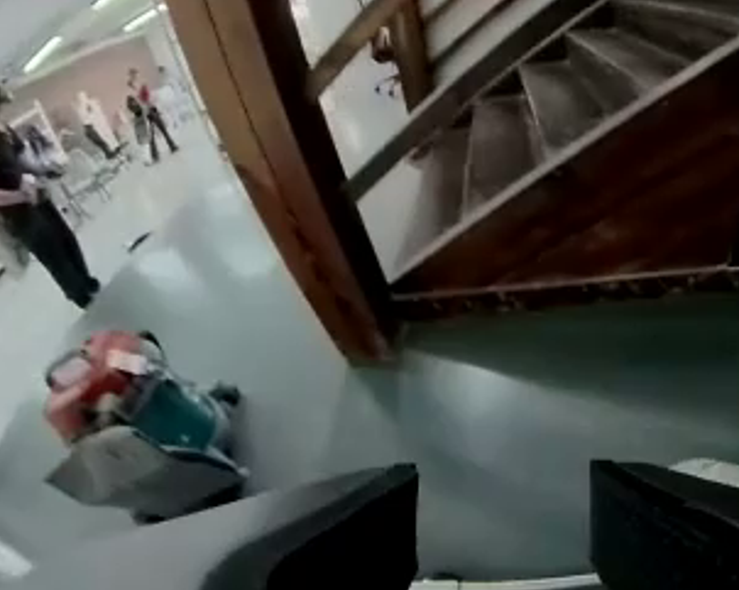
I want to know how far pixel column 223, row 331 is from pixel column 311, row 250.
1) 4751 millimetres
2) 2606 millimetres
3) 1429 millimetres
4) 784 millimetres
4
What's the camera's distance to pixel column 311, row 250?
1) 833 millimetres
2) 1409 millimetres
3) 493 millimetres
1
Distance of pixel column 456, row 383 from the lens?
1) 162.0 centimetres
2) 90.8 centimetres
2
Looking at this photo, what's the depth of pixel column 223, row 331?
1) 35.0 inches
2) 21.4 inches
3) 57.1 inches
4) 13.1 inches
3
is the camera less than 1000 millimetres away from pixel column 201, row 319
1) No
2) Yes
1
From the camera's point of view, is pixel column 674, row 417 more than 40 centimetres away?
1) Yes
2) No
1
